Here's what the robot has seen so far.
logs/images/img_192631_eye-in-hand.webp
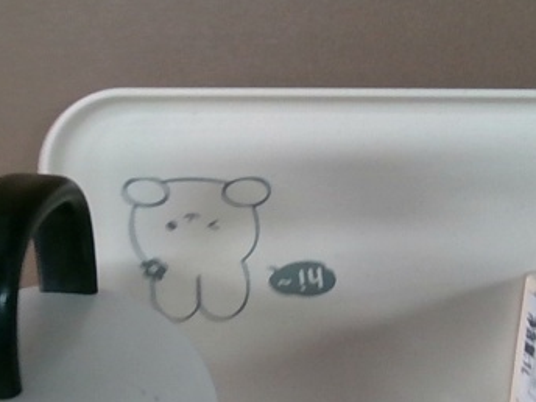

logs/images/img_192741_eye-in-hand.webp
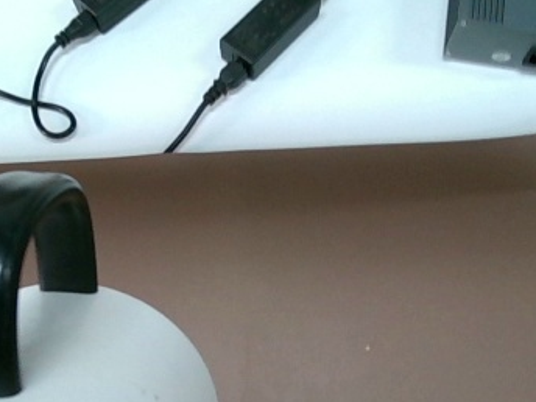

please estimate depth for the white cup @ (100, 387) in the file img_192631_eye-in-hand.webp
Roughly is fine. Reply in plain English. The white cup @ (100, 387) in the file img_192631_eye-in-hand.webp is at a depth of 12 cm.
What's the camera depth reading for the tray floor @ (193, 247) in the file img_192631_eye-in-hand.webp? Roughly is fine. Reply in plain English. The depth at the tray floor @ (193, 247) in the file img_192631_eye-in-hand.webp is 25 cm.
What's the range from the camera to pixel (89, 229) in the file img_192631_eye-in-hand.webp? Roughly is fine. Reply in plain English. The camera is separated from pixel (89, 229) in the file img_192631_eye-in-hand.webp by 15 cm.
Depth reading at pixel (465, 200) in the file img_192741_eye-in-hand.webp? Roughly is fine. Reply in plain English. From the lens, pixel (465, 200) in the file img_192741_eye-in-hand.webp is about 57 cm away.
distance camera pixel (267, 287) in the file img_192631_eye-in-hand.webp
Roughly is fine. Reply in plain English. The estimated depth of pixel (267, 287) in the file img_192631_eye-in-hand.webp from the camera is 26 cm.
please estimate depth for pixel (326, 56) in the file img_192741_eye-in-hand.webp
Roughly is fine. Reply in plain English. By my estimate, pixel (326, 56) in the file img_192741_eye-in-hand.webp is 64 cm from the camera.
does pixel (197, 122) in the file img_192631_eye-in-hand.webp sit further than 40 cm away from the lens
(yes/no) No
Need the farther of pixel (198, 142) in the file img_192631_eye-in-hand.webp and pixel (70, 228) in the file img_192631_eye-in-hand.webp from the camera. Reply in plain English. Between pixel (198, 142) in the file img_192631_eye-in-hand.webp and pixel (70, 228) in the file img_192631_eye-in-hand.webp, the one lying at greater depth is pixel (198, 142) in the file img_192631_eye-in-hand.webp.
